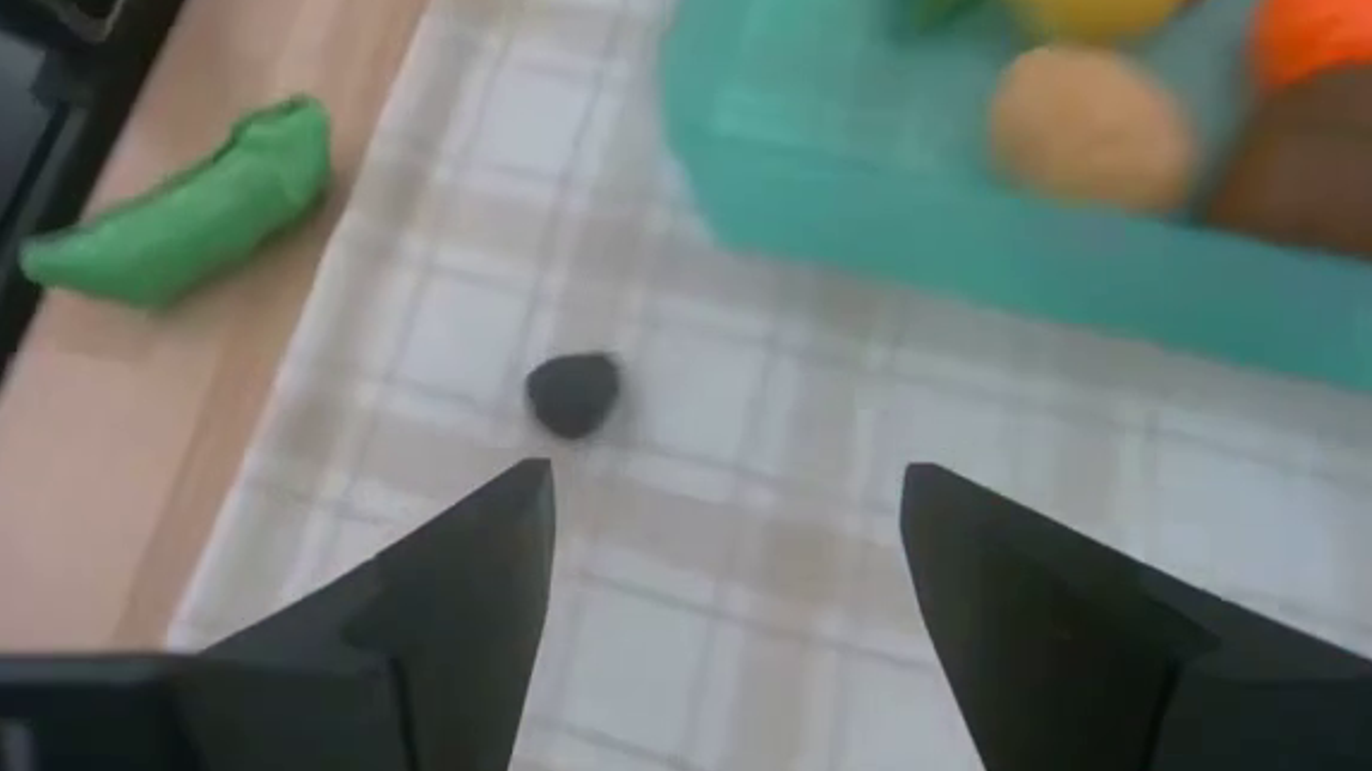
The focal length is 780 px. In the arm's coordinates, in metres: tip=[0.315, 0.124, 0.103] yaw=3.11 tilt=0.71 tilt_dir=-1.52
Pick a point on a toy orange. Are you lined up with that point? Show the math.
Toy orange: pixel (1344, 13)
Going straight down, the gripper lands at: (732, 578)
Error right in the image ≈ 0.170 m
Error up in the image ≈ 0.143 m
Image right, in the arm's axes = (cos(yaw), sin(yaw)) = (cos(3.11), sin(3.11)) = (-1.000, 0.032)
Image up, in the arm's axes = (-sin(yaw), cos(yaw)) = (-0.032, -1.000)
Move = error right × image right + error up × image up = 0.170 × (-1.000, 0.032) + 0.143 × (-0.032, -1.000) = (-0.175, -0.138) m
New position = tip + move = (0.315, 0.124) + (-0.175, -0.138) = (0.140, -0.014) m
Length of the move = √((-0.175)² + (-0.138)²) = 0.223 m
Lined up (within 0.02 m)? 0.223 ≥ 0.02, so no
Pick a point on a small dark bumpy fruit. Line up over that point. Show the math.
Small dark bumpy fruit: pixel (578, 381)
Going straight down, the gripper lands at: (732, 578)
Error right in the image ≈ -0.043 m
Error up in the image ≈ 0.055 m
Image right, in the arm's axes = (cos(yaw), sin(yaw)) = (cos(3.11), sin(3.11)) = (-1.000, 0.032)
Image up, in the arm's axes = (-sin(yaw), cos(yaw)) = (-0.032, -1.000)
Move = error right × image right + error up × image up = -0.043 × (-1.000, 0.032) + 0.055 × (-0.032, -1.000) = (0.041, -0.056) m
New position = tip + move = (0.315, 0.124) + (0.041, -0.056) = (0.356, 0.068) m
Length of the move = √(0.041² + (-0.056)²) = 0.069 m
Lined up before moving (within 0.02 m)? 0.069 ≥ 0.02, so no
